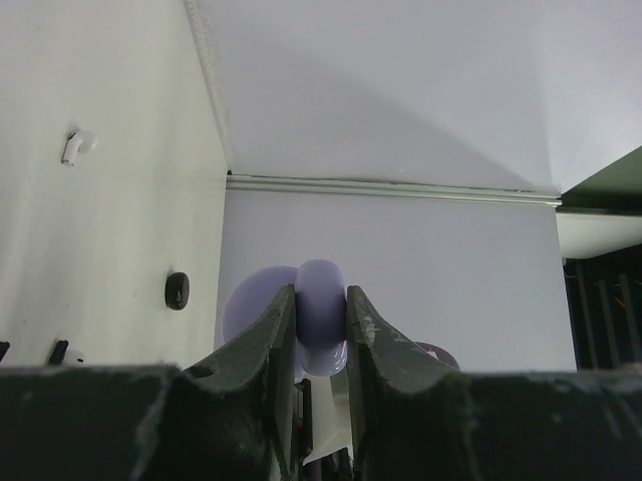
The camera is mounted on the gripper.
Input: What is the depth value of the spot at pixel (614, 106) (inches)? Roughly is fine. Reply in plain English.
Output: Roughly 29 in from the viewpoint.
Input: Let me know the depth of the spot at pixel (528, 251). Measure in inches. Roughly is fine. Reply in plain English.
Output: It's roughly 42 in from the lens.
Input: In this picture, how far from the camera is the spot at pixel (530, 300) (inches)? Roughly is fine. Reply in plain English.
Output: I'd say 41 in.
